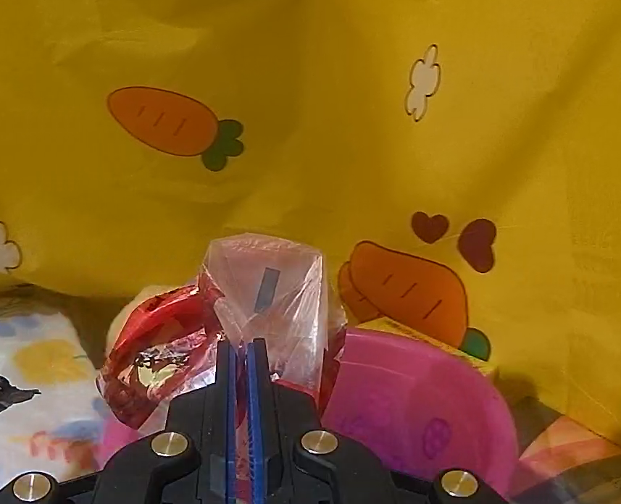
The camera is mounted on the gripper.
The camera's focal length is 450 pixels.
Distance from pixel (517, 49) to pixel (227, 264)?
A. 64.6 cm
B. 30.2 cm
B

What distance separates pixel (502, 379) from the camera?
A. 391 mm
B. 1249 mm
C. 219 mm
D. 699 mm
A

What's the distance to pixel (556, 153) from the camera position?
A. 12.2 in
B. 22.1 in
A

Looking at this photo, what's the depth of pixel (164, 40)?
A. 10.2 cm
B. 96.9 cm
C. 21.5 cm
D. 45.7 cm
D

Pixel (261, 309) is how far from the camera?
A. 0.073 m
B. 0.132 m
B

